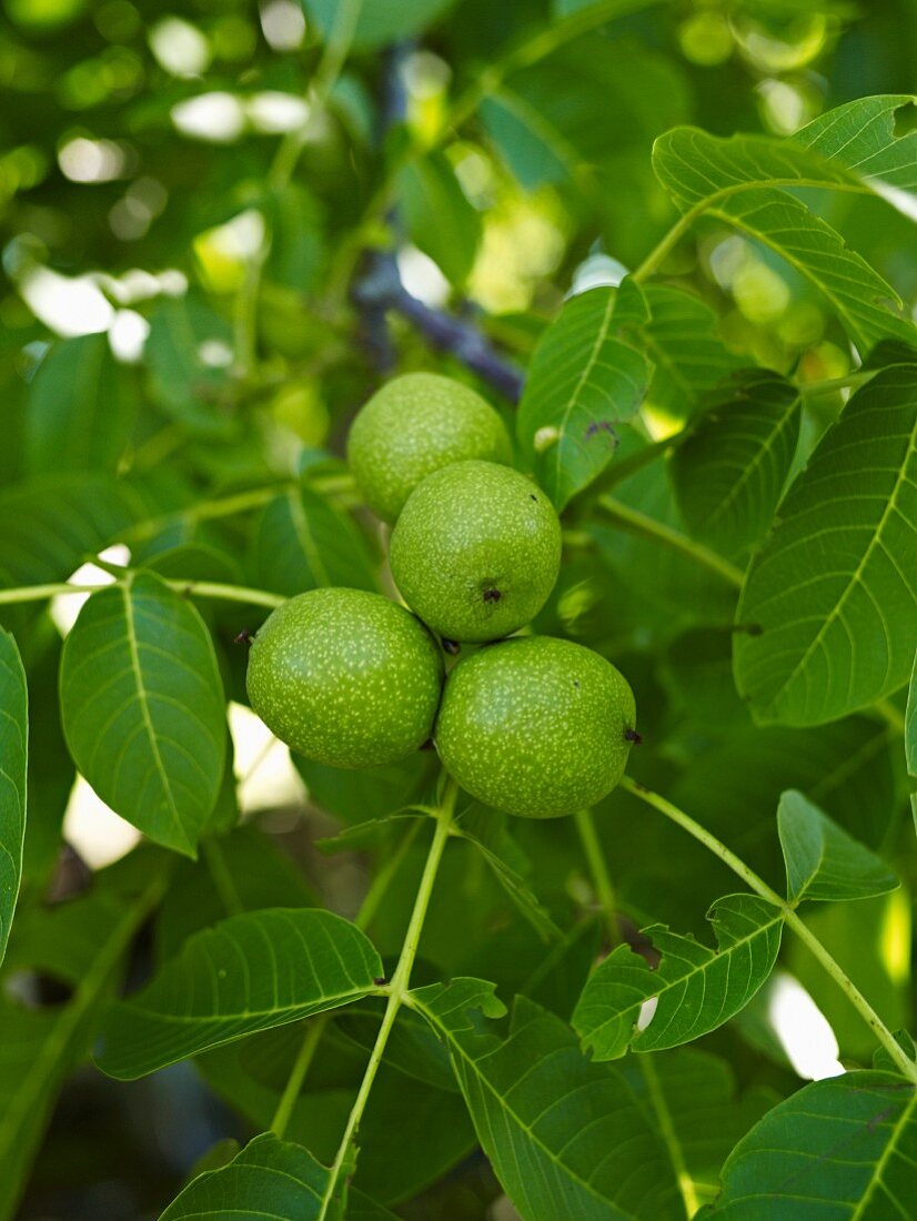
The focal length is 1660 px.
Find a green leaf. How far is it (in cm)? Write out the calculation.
Position in the image: (145, 707)
Edges: (123, 583), (172, 846)
Span in pixels = √((172 - 123)² + (846 - 583)²) = 268 px
True span ≈ 7.1 cm
Depth = focal length × true span / span in pixels = 1660 × 7.1 / 268 = 44.0 cm
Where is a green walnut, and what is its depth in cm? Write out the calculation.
Position in the image: (536, 727)
Edges: (436, 724), (634, 729)
Span in pixels = √((634 - 436)² + (729 - 724)²) = 198 px
True span ≈ 4.8 cm
Depth = focal length × true span / span in pixels = 1660 × 4.8 / 198 = 40.2 cm
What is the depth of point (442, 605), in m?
0.409
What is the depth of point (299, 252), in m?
0.641
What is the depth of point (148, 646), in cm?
44.3
